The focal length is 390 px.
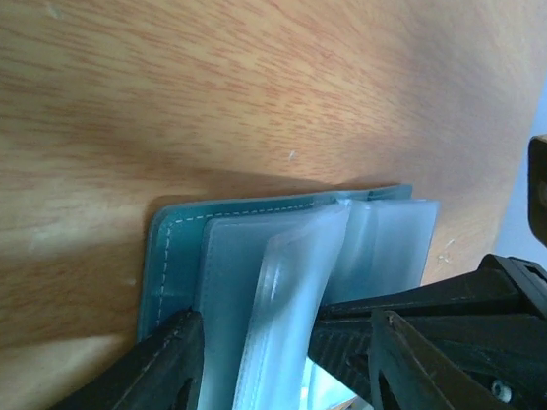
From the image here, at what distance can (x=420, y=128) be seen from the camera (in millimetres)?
200

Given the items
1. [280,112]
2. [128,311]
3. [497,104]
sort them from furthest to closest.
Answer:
[497,104] > [280,112] > [128,311]

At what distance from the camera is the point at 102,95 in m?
0.069

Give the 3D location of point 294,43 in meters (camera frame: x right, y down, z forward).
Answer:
(0.006, -0.045, 0.105)

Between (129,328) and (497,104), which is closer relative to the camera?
(129,328)

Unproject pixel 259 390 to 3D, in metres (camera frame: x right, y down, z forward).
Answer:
(-0.004, 0.057, 0.119)

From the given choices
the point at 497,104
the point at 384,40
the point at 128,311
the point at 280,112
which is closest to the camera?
the point at 128,311

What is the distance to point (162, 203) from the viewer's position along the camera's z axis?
0.085 m

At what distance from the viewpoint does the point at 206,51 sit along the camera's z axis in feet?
0.272

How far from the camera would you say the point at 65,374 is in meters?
0.078

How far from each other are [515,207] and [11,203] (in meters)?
0.723

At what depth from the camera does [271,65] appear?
100 mm

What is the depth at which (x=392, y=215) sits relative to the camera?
0.531ft

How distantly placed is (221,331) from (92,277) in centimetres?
3.9

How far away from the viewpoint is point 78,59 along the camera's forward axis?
64 millimetres

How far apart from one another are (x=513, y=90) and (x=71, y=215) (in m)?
0.441

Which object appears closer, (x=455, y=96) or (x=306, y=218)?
(x=306, y=218)

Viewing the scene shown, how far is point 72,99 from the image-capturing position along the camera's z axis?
0.065 meters

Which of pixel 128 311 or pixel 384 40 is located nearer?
pixel 128 311

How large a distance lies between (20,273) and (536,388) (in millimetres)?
137

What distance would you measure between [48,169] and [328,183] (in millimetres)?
95

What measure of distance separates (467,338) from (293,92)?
0.095 m

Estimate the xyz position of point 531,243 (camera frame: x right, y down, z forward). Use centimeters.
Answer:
(43.1, 6.4, 62.7)
